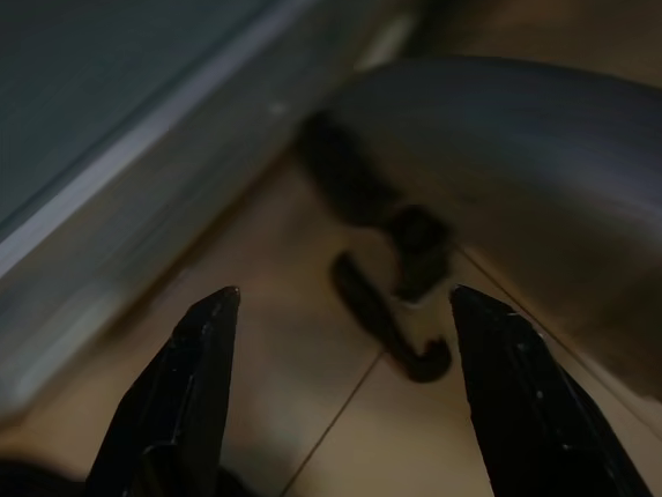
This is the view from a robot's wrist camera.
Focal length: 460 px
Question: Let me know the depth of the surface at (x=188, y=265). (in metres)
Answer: 0.584

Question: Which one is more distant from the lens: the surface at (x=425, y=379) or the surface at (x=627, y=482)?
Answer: surface at (x=425, y=379)

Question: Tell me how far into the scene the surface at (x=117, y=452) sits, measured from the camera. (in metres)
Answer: 0.065

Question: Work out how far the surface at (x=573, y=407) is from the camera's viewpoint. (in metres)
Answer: 0.072

